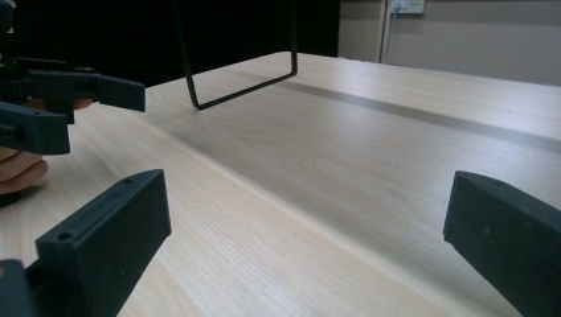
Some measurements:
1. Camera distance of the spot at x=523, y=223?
around 6.7 cm
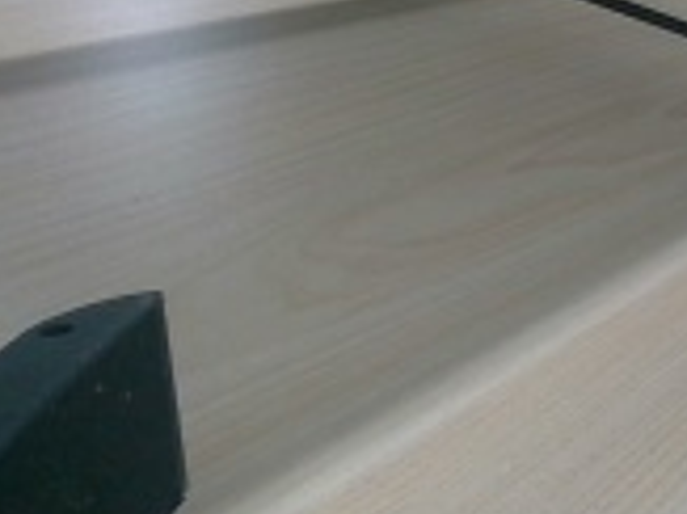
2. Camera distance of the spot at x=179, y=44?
around 40.2 cm
